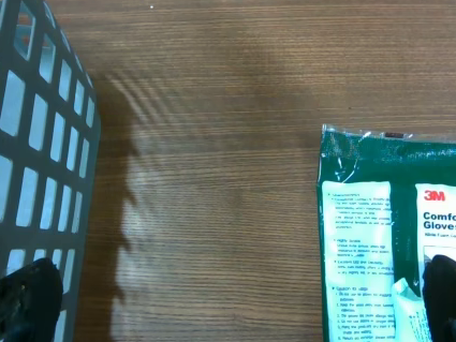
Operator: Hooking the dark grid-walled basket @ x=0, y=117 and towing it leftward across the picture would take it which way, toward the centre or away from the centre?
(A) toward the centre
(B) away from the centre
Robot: B
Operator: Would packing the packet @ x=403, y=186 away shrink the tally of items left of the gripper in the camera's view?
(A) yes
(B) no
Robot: B
